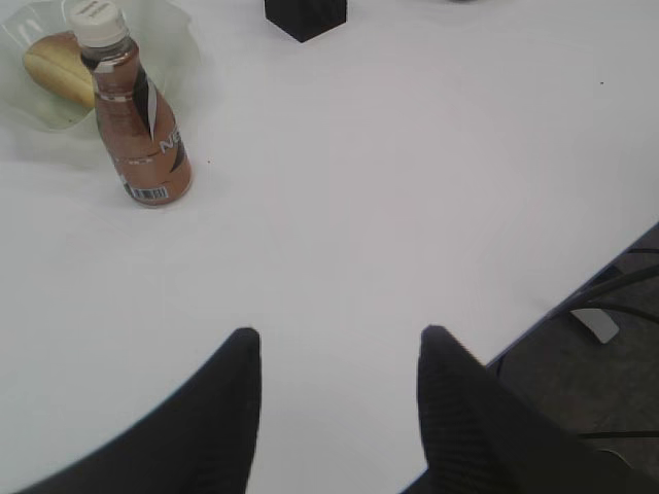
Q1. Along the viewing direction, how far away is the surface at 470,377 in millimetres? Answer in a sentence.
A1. The surface at 470,377 sits about 93 mm away.

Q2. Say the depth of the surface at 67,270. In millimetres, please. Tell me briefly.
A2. Estimated at 406 mm.

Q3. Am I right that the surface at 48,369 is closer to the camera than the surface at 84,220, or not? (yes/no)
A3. Yes

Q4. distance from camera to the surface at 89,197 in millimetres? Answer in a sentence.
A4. It's about 452 mm away.

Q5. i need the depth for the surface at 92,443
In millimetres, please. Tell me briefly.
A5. Around 326 mm.

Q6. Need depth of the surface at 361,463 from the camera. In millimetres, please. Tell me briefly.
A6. Close to 319 mm.

